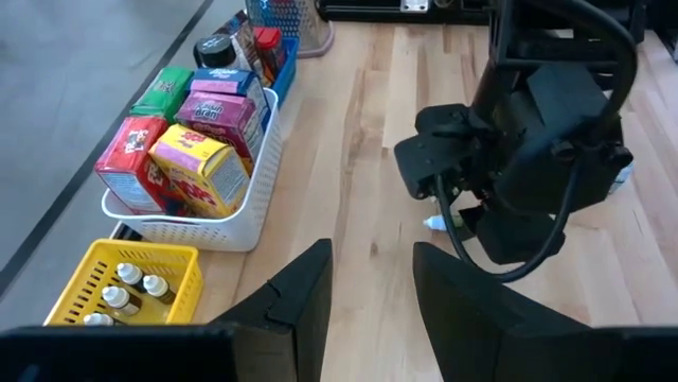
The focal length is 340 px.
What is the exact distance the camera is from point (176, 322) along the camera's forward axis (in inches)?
12.25

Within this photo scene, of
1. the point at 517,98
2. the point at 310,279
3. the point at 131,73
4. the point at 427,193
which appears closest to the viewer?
the point at 310,279

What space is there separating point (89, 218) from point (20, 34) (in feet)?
6.106

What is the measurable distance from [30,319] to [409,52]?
1548mm

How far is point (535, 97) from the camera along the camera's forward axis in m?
0.201

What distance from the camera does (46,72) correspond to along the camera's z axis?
208.7 centimetres

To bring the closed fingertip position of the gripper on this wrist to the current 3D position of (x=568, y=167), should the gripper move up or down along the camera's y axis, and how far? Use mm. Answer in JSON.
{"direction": "up", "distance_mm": 34}

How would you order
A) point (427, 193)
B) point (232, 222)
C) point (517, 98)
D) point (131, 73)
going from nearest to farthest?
point (517, 98) < point (427, 193) < point (232, 222) < point (131, 73)

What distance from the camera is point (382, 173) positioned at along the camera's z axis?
17.50 inches

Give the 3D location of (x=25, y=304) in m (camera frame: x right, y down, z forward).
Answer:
(-1.169, 0.406, 1.257)

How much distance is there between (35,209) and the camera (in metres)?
1.505

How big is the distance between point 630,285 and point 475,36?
46.3cm

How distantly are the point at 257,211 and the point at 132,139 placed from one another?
0.138 meters

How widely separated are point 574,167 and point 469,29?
1.757 feet

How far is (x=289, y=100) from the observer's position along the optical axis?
21.20 inches

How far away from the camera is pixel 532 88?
0.205 m

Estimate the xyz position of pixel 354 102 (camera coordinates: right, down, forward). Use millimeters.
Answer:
(19, -141, 527)

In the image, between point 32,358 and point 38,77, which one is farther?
point 38,77

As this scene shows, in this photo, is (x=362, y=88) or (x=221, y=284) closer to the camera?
(x=221, y=284)

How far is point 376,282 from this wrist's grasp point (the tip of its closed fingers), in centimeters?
26.4

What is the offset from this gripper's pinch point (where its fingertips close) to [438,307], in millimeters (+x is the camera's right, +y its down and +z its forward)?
(14, 9, -25)

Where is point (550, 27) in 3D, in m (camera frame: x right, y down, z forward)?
(0.124, -0.099, 0.202)

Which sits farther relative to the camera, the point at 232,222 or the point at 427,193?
the point at 232,222

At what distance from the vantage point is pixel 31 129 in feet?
5.908

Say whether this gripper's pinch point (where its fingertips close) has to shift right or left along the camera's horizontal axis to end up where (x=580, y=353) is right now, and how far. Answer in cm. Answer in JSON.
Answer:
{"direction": "right", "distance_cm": 1.9}

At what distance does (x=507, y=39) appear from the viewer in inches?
7.97

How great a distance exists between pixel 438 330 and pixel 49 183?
2.053m
